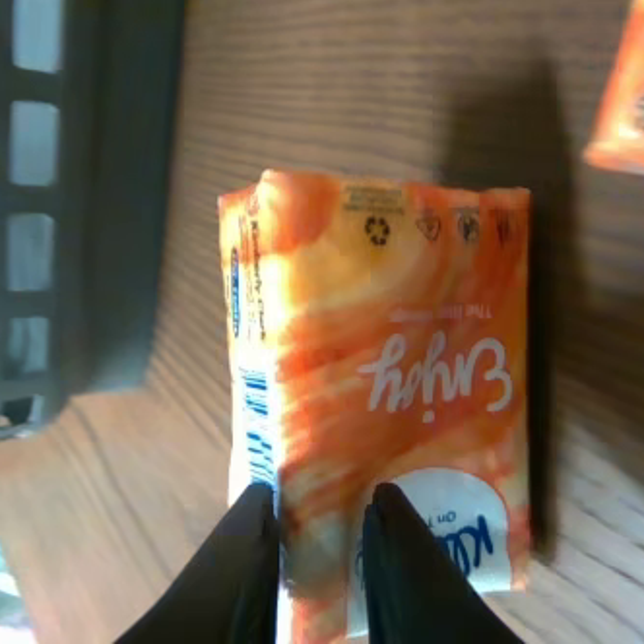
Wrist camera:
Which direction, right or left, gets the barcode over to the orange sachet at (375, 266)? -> right
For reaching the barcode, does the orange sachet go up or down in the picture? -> down
